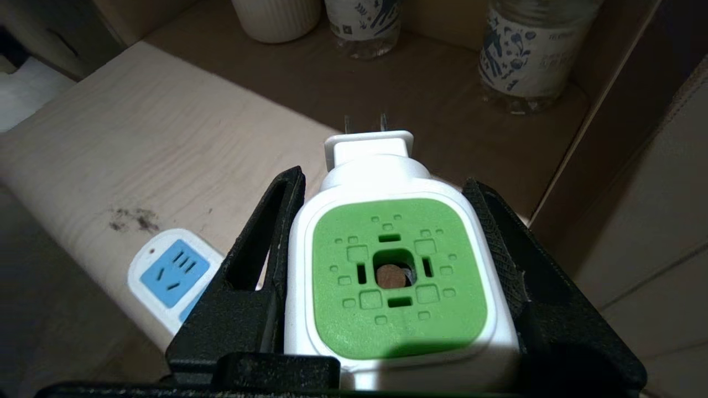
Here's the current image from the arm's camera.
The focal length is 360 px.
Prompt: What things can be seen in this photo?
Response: Black gripper, green and white plug adapter, blue and white power strip, two clear bottles, white ribbed container, wooden surface.

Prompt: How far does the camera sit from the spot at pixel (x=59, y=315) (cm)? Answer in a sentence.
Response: The camera is 113.4 cm from the spot at pixel (x=59, y=315).

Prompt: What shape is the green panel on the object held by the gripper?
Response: It is a square with rounded corners.

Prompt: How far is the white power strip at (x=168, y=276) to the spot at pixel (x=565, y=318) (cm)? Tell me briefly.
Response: Around 22.5 cm.

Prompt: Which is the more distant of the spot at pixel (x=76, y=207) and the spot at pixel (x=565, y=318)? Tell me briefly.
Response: The spot at pixel (x=76, y=207).

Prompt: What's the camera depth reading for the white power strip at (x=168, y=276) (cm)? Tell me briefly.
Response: Roughly 22.9 cm from the viewpoint.

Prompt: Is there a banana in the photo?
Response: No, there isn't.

